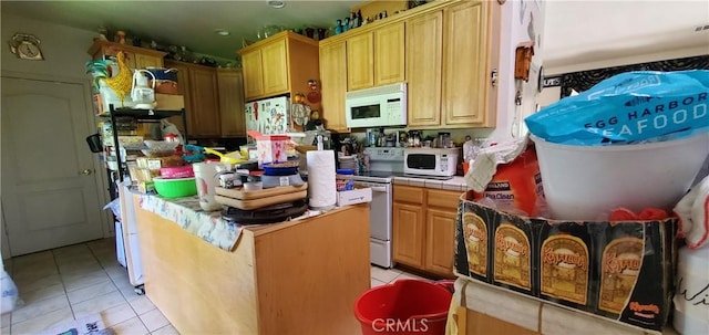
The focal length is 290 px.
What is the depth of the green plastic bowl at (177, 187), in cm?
165.5
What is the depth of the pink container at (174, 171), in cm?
164.6
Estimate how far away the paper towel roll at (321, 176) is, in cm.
132.1
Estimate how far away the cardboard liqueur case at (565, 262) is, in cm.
45.9
